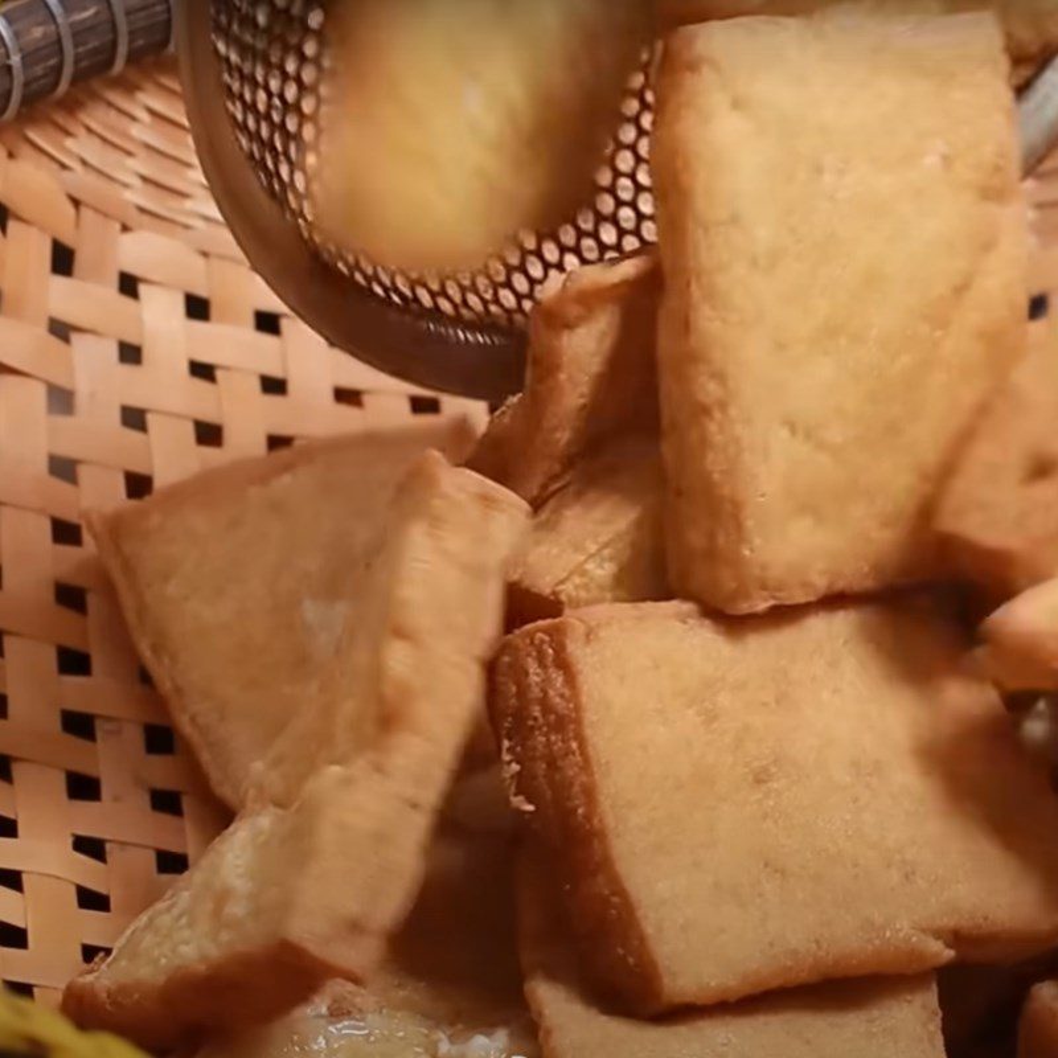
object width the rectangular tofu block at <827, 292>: 4.3 centimetres
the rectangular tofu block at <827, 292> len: 7.0 centimetres
